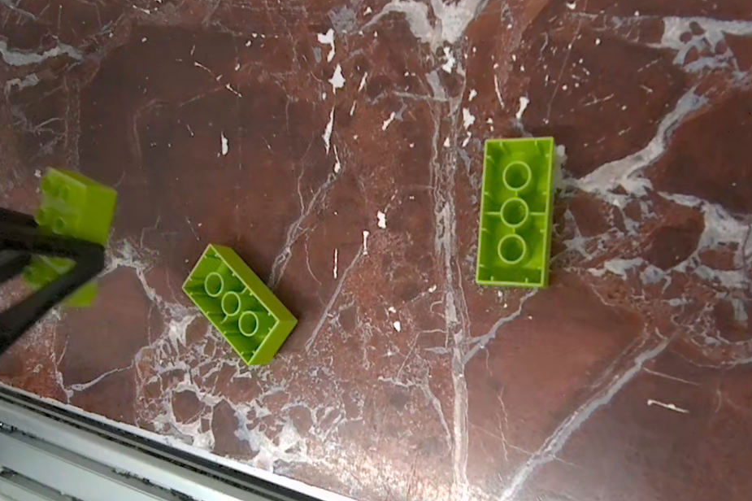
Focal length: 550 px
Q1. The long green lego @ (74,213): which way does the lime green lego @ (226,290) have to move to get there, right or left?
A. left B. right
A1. A

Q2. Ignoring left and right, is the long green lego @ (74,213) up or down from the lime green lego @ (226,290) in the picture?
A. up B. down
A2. A

